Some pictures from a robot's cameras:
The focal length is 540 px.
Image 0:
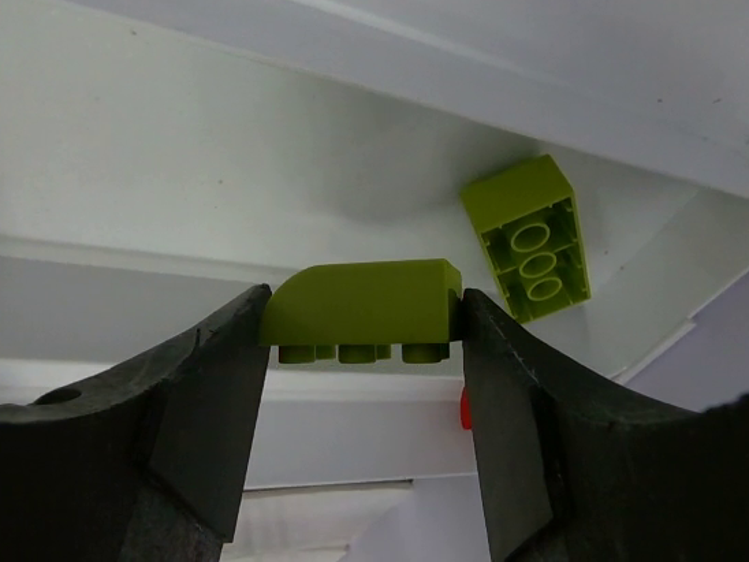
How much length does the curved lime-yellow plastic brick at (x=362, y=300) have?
~4.8 centimetres
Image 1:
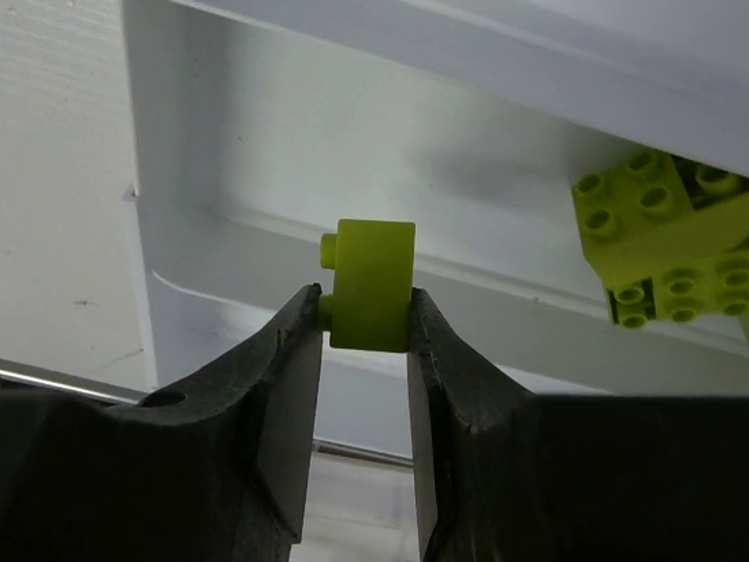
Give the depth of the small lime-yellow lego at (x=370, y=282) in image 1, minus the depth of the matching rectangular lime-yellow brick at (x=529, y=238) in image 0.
-3.4 centimetres
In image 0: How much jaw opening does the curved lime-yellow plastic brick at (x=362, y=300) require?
~2.4 centimetres
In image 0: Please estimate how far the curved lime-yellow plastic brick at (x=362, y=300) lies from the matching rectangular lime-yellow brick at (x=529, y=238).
~6.9 centimetres
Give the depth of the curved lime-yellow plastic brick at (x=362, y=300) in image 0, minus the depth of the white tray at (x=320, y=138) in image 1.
-4.7 centimetres
